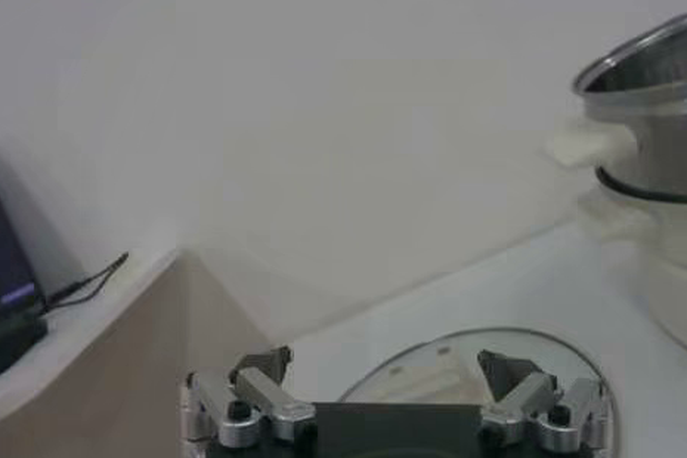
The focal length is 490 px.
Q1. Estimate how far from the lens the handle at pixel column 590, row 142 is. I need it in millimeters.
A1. 321

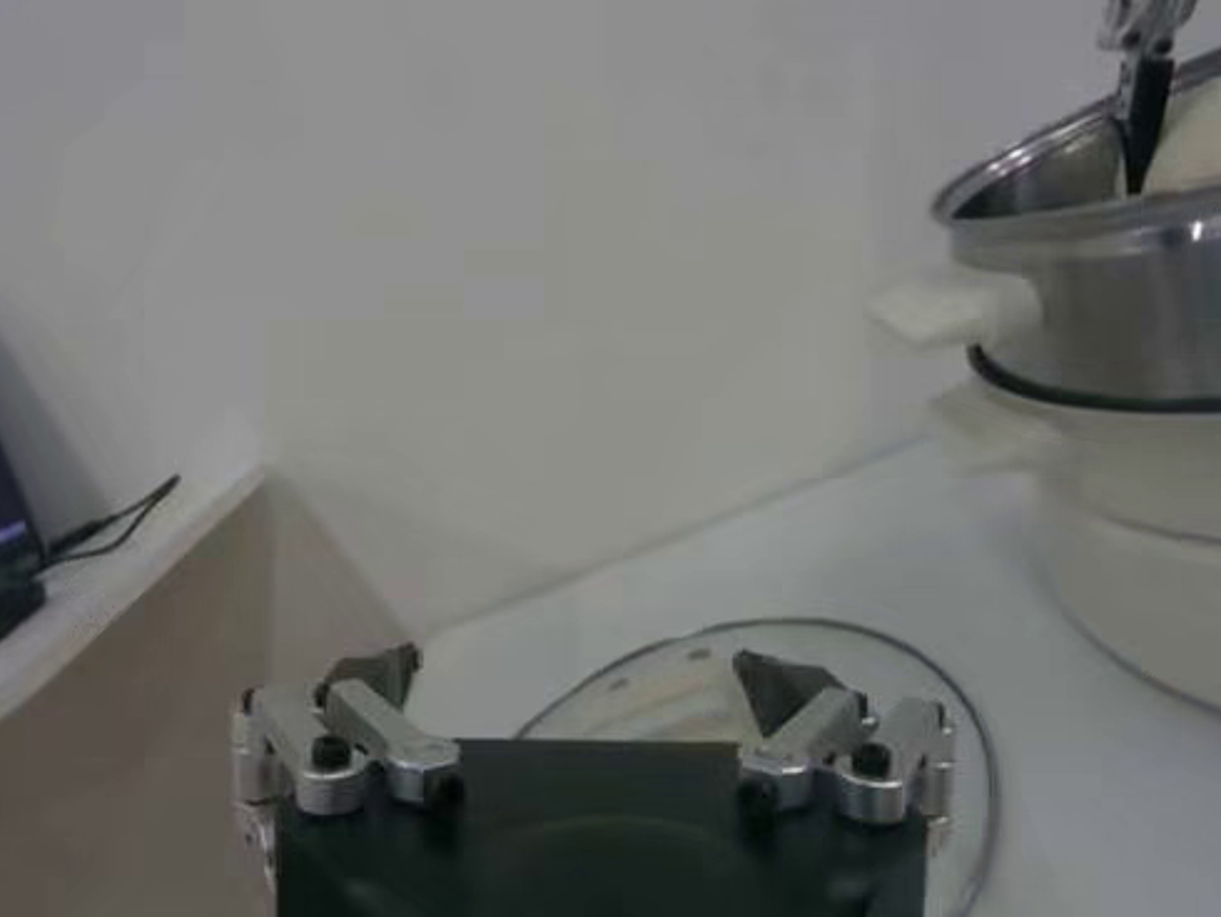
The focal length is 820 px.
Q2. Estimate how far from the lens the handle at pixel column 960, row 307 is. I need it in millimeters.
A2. 316

